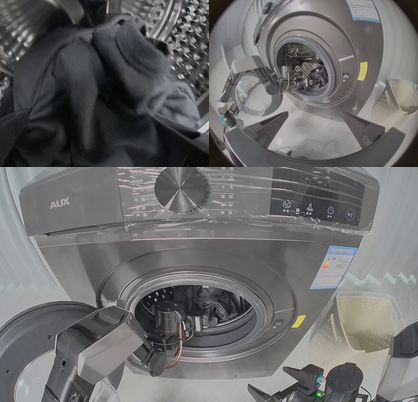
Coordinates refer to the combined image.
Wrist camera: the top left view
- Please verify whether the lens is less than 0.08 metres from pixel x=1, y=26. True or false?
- false
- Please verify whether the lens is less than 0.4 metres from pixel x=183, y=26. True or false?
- true
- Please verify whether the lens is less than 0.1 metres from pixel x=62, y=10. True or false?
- false
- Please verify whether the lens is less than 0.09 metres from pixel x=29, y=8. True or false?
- false
